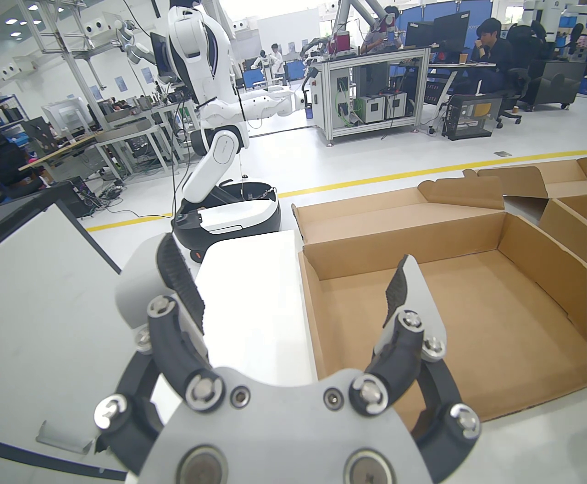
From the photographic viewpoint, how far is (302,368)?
10.19 inches

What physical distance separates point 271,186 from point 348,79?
6.540 ft

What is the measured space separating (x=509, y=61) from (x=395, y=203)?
3.207 meters

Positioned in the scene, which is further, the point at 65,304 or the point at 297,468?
the point at 65,304

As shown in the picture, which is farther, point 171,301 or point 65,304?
point 65,304

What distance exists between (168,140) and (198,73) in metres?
2.895

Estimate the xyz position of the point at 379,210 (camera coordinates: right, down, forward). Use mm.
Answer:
(206, -76, 483)

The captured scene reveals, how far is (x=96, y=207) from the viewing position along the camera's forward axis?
9.064 feet

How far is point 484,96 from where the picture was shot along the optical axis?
86.54 inches

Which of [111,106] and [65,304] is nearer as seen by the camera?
[65,304]

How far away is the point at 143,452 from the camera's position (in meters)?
0.052

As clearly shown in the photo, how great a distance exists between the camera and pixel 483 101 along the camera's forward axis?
7.312 feet

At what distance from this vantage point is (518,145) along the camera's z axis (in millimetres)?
2096

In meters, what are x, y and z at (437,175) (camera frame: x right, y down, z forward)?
(1.356, -0.624, 1.914)

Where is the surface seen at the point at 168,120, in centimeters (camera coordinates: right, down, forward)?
(-171.1, -180.4, 308.4)

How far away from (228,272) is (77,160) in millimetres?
3987

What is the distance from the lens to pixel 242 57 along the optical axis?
432.0cm

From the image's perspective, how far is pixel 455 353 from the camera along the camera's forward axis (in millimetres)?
233

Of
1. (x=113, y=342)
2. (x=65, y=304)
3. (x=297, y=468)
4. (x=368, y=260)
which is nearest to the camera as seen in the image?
(x=297, y=468)

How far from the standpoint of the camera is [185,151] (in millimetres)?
3529

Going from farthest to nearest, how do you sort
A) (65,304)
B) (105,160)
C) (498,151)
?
(105,160), (498,151), (65,304)

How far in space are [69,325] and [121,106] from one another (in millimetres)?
4566

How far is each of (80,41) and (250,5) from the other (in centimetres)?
298.8
